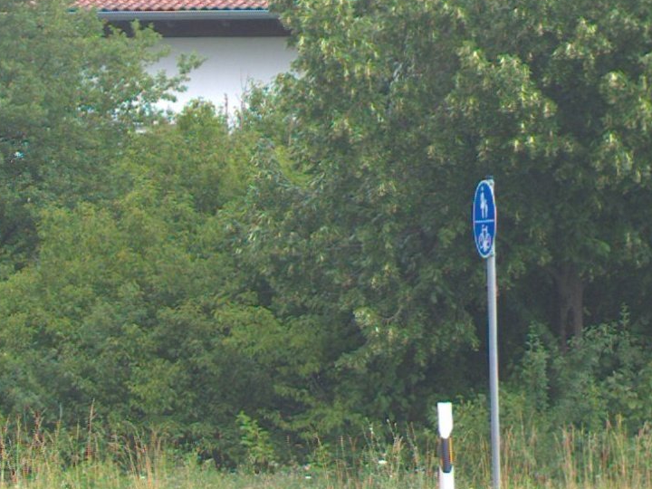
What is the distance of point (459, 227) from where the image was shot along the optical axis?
3039 centimetres

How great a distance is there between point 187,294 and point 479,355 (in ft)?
11.1

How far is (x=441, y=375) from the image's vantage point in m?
31.2

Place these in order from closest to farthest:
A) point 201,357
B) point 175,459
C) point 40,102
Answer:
point 175,459 → point 201,357 → point 40,102

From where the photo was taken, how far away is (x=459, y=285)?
30.3 meters

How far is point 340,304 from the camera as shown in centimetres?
3232

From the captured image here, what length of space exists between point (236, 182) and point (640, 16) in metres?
8.39

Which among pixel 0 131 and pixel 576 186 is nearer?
pixel 576 186

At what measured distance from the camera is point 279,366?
105 ft

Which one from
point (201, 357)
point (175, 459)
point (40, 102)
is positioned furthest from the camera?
point (40, 102)

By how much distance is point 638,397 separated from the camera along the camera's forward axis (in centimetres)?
3074

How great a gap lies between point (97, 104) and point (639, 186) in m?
10.9

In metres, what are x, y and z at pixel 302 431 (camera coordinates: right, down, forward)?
(-0.25, 1.93, 32.15)

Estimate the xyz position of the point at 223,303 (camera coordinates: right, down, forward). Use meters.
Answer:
(-1.08, 0.61, 32.42)

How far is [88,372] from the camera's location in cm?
3234

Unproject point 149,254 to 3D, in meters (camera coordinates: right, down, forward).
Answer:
(-1.90, 0.11, 33.34)

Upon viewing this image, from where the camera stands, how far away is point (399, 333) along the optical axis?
29.9 meters

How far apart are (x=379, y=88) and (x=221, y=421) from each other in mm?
4635

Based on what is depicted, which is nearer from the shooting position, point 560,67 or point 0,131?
point 560,67

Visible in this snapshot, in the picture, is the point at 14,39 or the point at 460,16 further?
the point at 14,39

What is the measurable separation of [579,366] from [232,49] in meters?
16.9

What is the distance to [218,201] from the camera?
35866 mm

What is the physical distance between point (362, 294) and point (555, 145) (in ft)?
10.5
